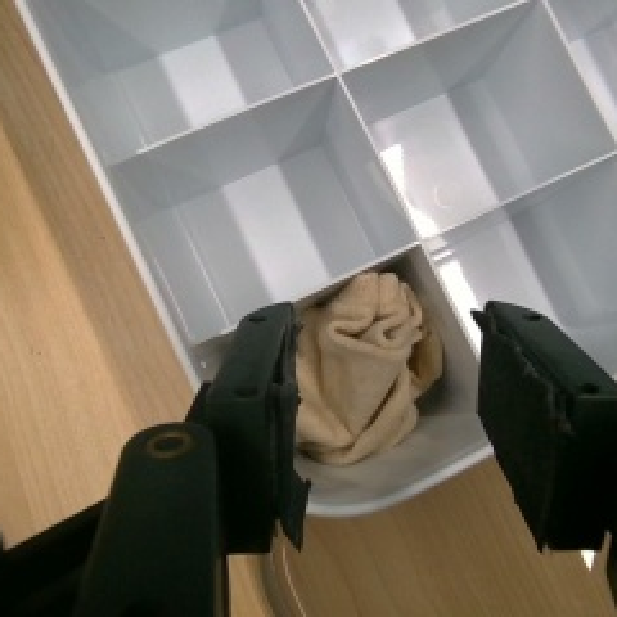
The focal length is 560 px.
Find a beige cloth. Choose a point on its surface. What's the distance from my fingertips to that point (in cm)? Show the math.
Where the fingertips would meet: at (385, 340), depth ≈ 11.2 cm
Beige cloth: at (371, 363), depth ≈ 17.2 cm
Ahead = object depth − fingertip depth = 17.2 − 11.2 = 6.0 cm
Right of the fingertips ≈ 0.1 cm
Down from the fingertips ≈ 1.1 cm
Total distance = √(ahead² + right² + down²) = √(6.0² + 0.1² + 1.1²) = 6.1 cm
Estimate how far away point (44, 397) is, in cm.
21.7
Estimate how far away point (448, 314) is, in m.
0.186
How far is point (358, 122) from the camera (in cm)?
18.1
